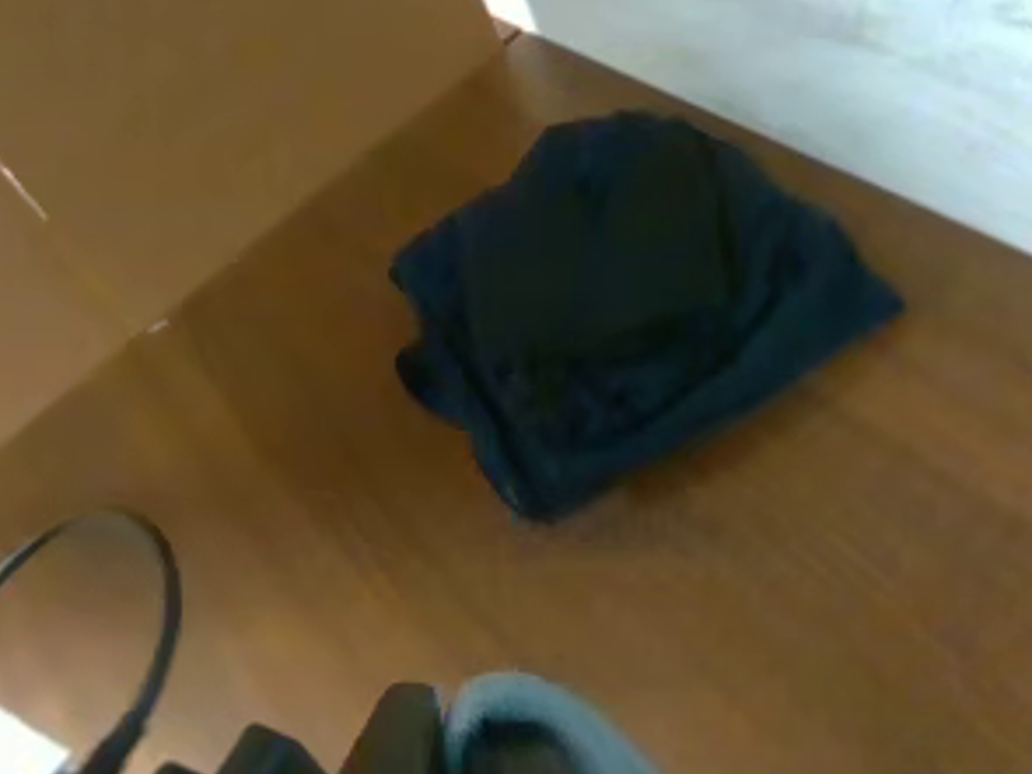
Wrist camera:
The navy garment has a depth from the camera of 28.3 inches.
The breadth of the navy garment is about 10.6 inches.
